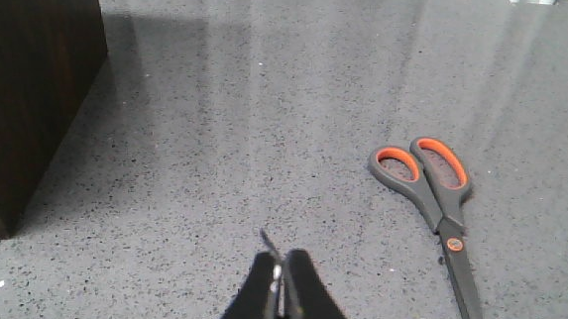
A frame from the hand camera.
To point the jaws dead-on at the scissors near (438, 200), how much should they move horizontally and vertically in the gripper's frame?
121 mm to the right; 94 mm down
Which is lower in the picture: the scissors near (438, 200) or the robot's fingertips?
the robot's fingertips
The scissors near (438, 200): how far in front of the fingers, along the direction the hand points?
237 mm
